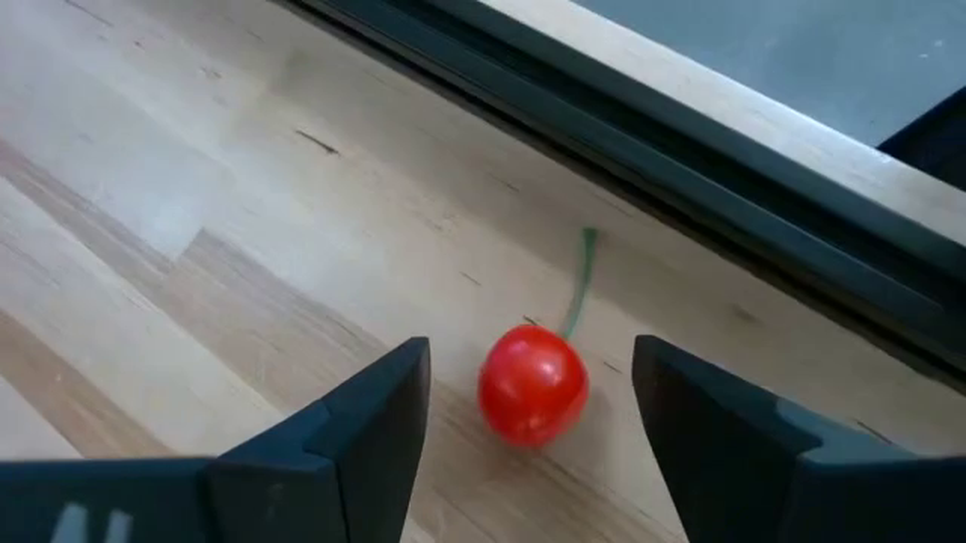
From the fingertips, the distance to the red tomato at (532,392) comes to 0.8 centimeters.
